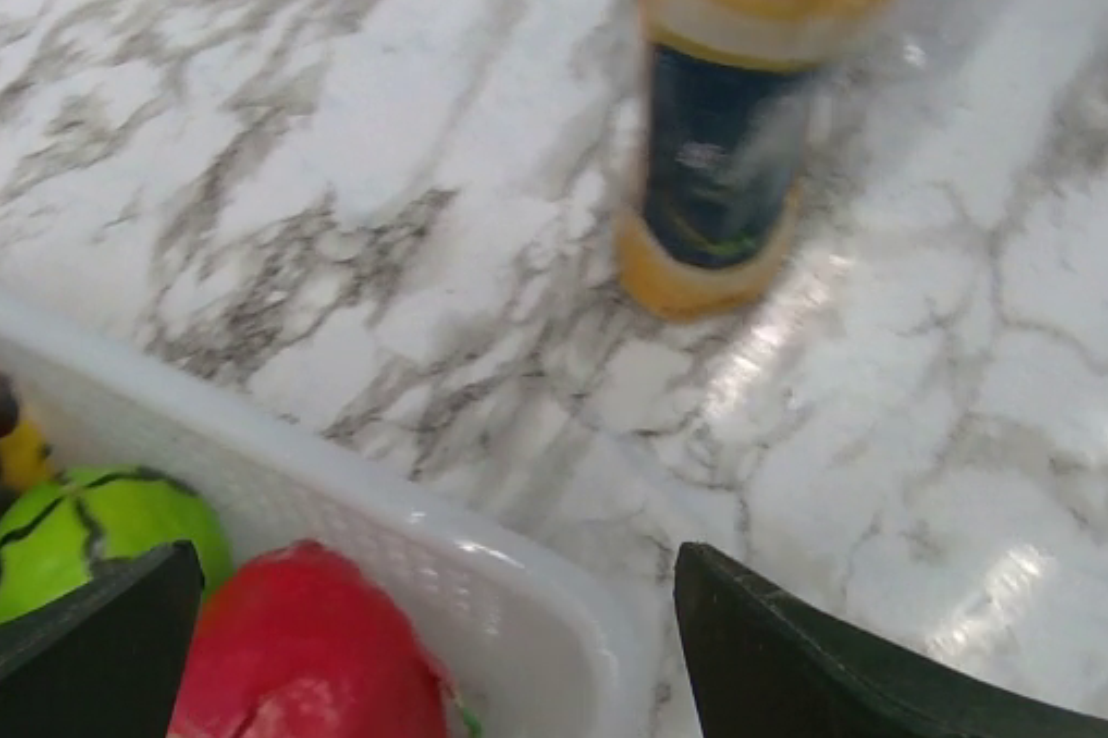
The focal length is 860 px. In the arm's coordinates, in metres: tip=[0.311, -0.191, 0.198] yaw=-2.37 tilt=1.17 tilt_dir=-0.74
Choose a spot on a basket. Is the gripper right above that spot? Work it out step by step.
Basket: pixel (547, 658)
Where the gripper would land: (492, 619)
Error right in the image: about 0.016 m
Error up in the image: about -0.011 m
Image right, in the arm's axes = (cos(yaw), sin(yaw)) = (cos(-2.37), sin(-2.37)) = (-0.717, -0.697)
Image up, in the arm's axes = (-sin(yaw), cos(yaw)) = (0.697, -0.717)
Move = error right * image right + error up * image up = 0.016 * (-0.717, -0.697) + (-0.011) * (0.697, -0.717) = (-0.019, -0.003) m
Target = tip + move = (0.311, -0.191) + (-0.019, -0.003) = (0.292, -0.194) m
Length of the move = sqrt((-0.019)^2 + (-0.003)^2) = 0.019 m
Lined up (within 0.02 m)? 0.019 < 0.02, so yes
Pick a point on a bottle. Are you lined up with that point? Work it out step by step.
Bottle: pixel (752, 5)
Where the gripper would land: (492, 619)
Error right in the image: about 0.068 m
Error up in the image: about 0.123 m
Image right, in the arm's axes = (cos(yaw), sin(yaw)) = (cos(-2.37), sin(-2.37)) = (-0.717, -0.697)
Image up, in the arm's axes = (-sin(yaw), cos(yaw)) = (0.697, -0.717)
Move = error right * image right + error up * image up = 0.068 * (-0.717, -0.697) + 0.123 * (0.697, -0.717) = (0.037, -0.136) m
Target = tip + move = (0.311, -0.191) + (0.037, -0.136) = (0.348, -0.327) m
Length of the move = sqrt(0.037^2 + (-0.136)^2) = 0.141 m
Lined up (within 0.02 m)? 0.141 >= 0.02, so no
